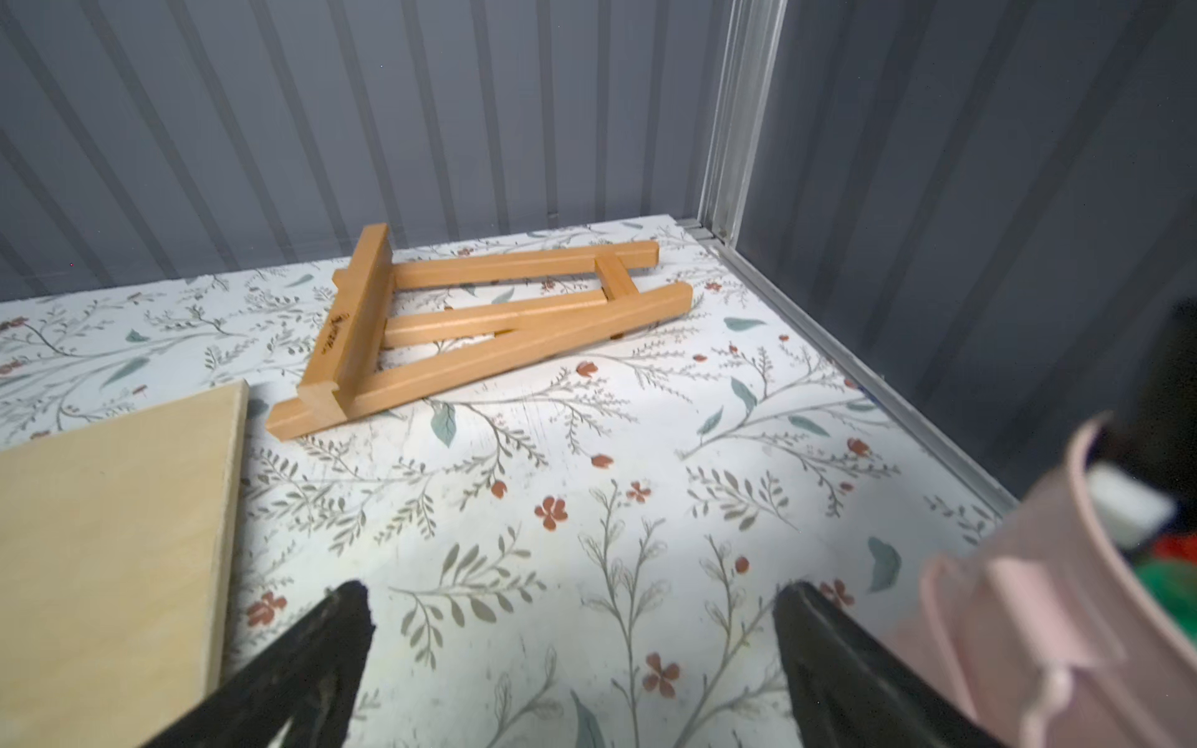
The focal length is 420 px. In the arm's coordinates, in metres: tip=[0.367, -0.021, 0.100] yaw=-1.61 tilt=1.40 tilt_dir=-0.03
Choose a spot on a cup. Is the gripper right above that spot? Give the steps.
Cup: pixel (1011, 622)
Spot straight below the gripper: (583, 734)
Gap right in the image ≈ 0.089 m
Gap up in the image ≈ -0.005 m (measured parallel to the ground, though from here the point appears above the landing spot)
Image right, in the arm's axes = (cos(yaw), sin(yaw)) = (cos(-1.61), sin(-1.61)) = (-0.039, -0.999)
Image up, in the arm's axes = (-sin(yaw), cos(yaw)) = (0.999, -0.039)
Move = gap right × image right + gap up × image up = 0.089 × (-0.039, -0.999) + (-0.005) × (0.999, -0.039) = (-0.008, -0.089) m
New position = tip + move = (0.367, -0.021) + (-0.008, -0.089) = (0.359, -0.110) m
Distance to move = √((-0.008)² + (-0.089)²) = 0.089 m
Lined up (within 0.02 m)? 0.089 ≥ 0.02, so no
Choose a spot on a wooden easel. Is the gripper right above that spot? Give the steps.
Wooden easel: pixel (479, 323)
Spot straight below the gripper: (583, 734)
Gap right in the image ≈ -0.080 m
Gap up in the image ≈ 0.225 m
Image right, in the arm's axes = (cos(yaw), sin(yaw)) = (cos(-1.61), sin(-1.61)) = (-0.039, -0.999)
Image up, in the arm's axes = (-sin(yaw), cos(yaw)) = (0.999, -0.039)
Move = gap right × image right + gap up × image up = -0.080 × (-0.039, -0.999) + 0.225 × (0.999, -0.039) = (0.228, 0.071) m
New position = tip + move = (0.367, -0.021) + (0.228, 0.071) = (0.595, 0.050) m
Distance to move = √(0.228² + 0.071²) = 0.239 m
Lined up (within 0.02 m)? 0.239 ≥ 0.02, so no
